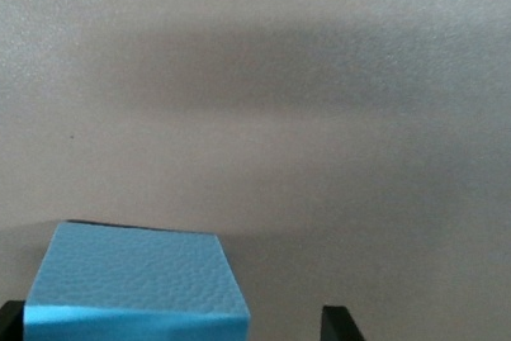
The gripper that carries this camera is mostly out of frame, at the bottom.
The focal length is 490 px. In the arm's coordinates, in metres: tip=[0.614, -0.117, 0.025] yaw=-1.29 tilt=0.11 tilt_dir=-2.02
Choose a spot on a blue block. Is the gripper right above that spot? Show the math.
Blue block: pixel (135, 334)
Where the gripper would land: (177, 334)
Error right in the image ≈ -0.011 m
Error up in the image ≈ 0.019 m
Image right, in the arm's axes = (cos(yaw), sin(yaw)) = (cos(-1.29), sin(-1.29)) = (0.277, -0.961)
Image up, in the arm's axes = (-sin(yaw), cos(yaw)) = (0.961, 0.277)
Move = error right · image right + error up · image up = -0.011 · (0.277, -0.961) + 0.019 · (0.961, 0.277) = (0.015, 0.016) m
New position = tip + move = (0.614, -0.117) + (0.015, 0.016) = (0.629, -0.101) m
Length of the move = √(0.015² + 0.016²) = 0.022 m
Lined up (within 0.02 m)? 0.022 ≥ 0.02, so no
